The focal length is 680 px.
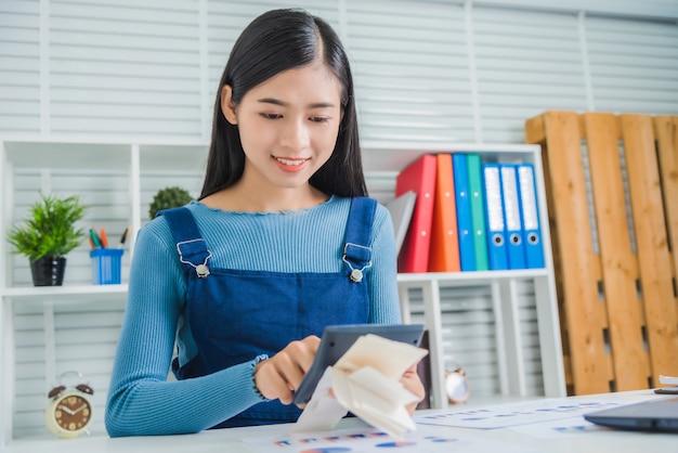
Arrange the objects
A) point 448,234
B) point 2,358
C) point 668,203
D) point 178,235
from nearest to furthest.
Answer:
point 178,235 < point 2,358 < point 448,234 < point 668,203

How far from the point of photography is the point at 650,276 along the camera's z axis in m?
2.62

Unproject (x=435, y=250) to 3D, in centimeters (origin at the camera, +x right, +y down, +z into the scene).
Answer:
(33, 8, 232)

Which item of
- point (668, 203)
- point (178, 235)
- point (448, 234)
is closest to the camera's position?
point (178, 235)

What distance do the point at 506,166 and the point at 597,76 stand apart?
0.91m

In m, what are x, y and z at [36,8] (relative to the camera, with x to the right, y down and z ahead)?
(-1.04, -0.75, 2.34)

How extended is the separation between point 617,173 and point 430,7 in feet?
3.31

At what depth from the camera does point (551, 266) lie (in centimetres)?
237

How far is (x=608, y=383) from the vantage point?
97.7 inches

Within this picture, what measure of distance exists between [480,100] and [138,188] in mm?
1451

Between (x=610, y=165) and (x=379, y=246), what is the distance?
170 cm

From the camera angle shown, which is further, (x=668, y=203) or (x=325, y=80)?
(x=668, y=203)

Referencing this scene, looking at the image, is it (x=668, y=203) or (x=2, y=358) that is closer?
(x=2, y=358)

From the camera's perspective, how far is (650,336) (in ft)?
8.47

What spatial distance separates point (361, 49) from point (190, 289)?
5.64 ft

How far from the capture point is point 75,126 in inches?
91.9

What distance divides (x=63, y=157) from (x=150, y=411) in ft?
4.63

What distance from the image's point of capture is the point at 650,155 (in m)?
2.72

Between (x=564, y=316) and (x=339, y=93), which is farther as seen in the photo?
(x=564, y=316)

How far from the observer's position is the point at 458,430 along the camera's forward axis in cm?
76

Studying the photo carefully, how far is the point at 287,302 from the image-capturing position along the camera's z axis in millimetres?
1222

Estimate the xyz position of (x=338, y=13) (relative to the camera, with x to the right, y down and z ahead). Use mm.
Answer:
(-2, -833, 2662)

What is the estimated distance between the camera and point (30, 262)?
6.42 ft
